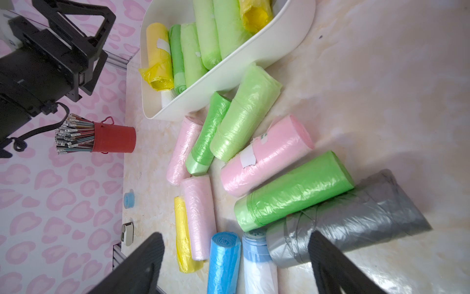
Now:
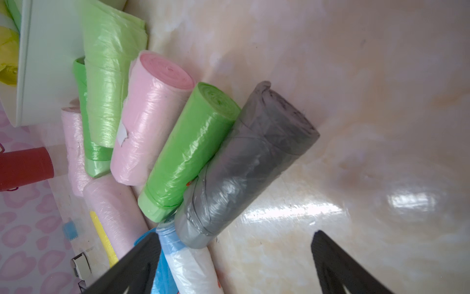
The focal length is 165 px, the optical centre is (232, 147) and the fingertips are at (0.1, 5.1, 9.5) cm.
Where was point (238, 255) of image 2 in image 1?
[304, 286]
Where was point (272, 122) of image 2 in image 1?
[401, 208]
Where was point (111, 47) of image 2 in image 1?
[258, 98]
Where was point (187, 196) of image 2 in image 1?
[290, 225]
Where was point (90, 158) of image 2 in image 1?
[195, 159]
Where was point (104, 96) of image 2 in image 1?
[234, 125]
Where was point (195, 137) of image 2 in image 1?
[314, 185]
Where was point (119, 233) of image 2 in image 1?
[200, 225]
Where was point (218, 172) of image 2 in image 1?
[331, 220]
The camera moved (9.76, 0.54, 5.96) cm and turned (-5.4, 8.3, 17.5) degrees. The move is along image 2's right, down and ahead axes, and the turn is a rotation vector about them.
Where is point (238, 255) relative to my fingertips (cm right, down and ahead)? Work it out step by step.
In image 1: (304, 286)
Lens distortion: small
Without the rotation = (304, 286) rotated by (5.4, -8.3, -17.5) degrees = (305, 233)
Parallax in x = 305 - 238 = 67 px
Pixels from centre = 305 - 232 = 73 px
Depth = (focal length * move right - pixels from centre * move ahead) / parallax = (165 * 9.76 - 73 * 5.96) / 67 = (1610.4 - 435.08) / 67 = 1175.32 / 67 = 17.5 cm
Right of the camera ≈ 0.7 cm
Down from the camera ≈ 10.6 cm
From the fingertips = (right, down, depth) - fingertips = (0.7, 10.6, 17.5) - (0.1, 5.1, 9.5) = (0.6, 5.5, 8.0) cm
Would the fingertips close on that exact spot? no
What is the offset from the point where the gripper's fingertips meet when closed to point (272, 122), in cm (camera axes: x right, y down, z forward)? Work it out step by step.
In image 1: (401, 208)
Lens distortion: small
Without the rotation = (401, 208) rotated by (5.4, -8.3, -17.5) degrees = (363, 142)
Parallax in x = 363 - 272 = 91 px
Pixels from centre = 363 - 232 = 131 px
Depth = (focal length * move right - pixels from centre * move ahead) / parallax = (165 * 9.76 - 131 * 5.96) / 91 = (1610.4 - 780.76) / 91 = 829.64 / 91 = 9.1 cm
Right of the camera = (x - centre x) * depth / focal length = (272 - 232) * 9.1 / 165 = 2.2 cm
Down from the camera = (y - centre y) * depth / focal length = (122 - 147) * 9.1 / 165 = -1.4 cm
From the fingertips = (right, down, depth) - fingertips = (2.2, -1.4, 9.1) - (0.1, 5.1, 9.5) = (2.1, -6.5, -0.4) cm
Would the fingertips close on that exact spot? no
